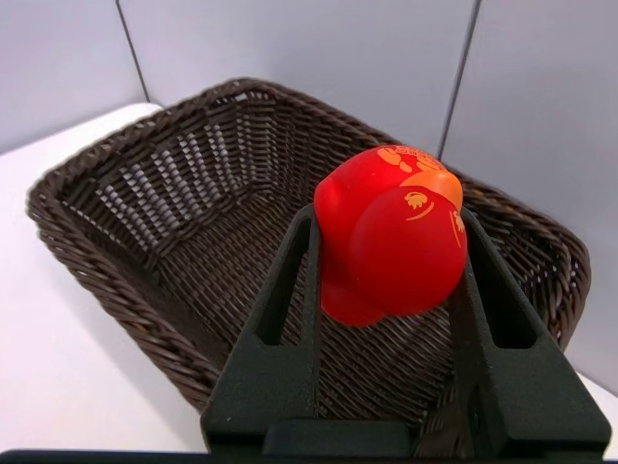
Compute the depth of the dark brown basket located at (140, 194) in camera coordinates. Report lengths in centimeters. That's 31.8 centimeters.
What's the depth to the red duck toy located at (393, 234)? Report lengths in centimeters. Looks like 9.0 centimeters.
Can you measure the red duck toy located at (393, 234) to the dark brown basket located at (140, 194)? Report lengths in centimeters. It's about 27.0 centimeters.
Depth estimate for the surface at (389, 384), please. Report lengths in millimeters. Around 269 millimeters.
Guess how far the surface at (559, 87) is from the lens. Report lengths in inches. The camera is 7.7 inches from the surface at (559, 87).
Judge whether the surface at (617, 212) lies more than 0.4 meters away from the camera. No.
